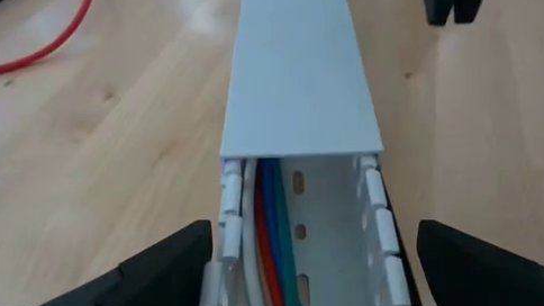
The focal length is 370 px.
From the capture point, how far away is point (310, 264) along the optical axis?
0.142m

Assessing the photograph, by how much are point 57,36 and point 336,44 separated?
0.714 ft

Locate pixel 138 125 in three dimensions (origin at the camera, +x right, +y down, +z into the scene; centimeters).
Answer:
(-7.2, -1.5, 20.1)

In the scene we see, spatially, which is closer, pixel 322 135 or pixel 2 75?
pixel 322 135

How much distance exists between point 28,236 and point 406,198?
165 mm

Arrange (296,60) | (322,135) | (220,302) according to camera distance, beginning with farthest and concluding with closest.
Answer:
(296,60) > (322,135) > (220,302)

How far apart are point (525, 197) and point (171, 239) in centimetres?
15.0

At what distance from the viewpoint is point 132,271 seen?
0.072 m

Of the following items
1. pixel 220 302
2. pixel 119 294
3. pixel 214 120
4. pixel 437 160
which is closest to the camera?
pixel 119 294

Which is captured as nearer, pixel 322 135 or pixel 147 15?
pixel 322 135

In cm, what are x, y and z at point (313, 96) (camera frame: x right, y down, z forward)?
(1.5, -2.1, 13.5)

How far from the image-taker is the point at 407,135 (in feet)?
0.596

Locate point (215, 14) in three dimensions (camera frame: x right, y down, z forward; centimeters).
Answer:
(-4.2, -10.3, 27.8)

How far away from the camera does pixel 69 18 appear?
28.8 centimetres

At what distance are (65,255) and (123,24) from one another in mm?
187

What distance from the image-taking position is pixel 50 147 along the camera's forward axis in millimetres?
194

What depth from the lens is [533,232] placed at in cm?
14.2

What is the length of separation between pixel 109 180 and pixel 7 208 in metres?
0.046

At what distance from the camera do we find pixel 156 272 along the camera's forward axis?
0.071 metres

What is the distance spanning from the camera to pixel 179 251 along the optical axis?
0.271ft

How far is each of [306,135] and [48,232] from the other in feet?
0.398

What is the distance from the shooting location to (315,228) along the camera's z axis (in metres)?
0.152

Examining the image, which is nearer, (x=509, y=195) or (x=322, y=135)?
(x=322, y=135)
